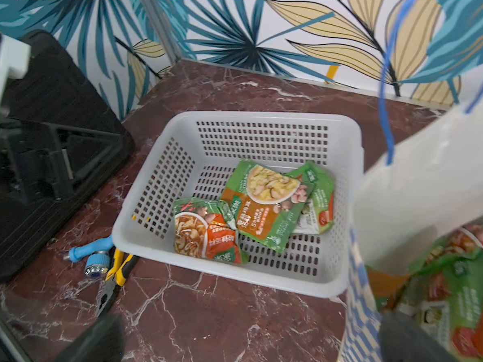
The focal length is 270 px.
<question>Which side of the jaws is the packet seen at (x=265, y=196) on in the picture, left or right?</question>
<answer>right</answer>
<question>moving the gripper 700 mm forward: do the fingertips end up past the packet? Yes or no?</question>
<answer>yes</answer>
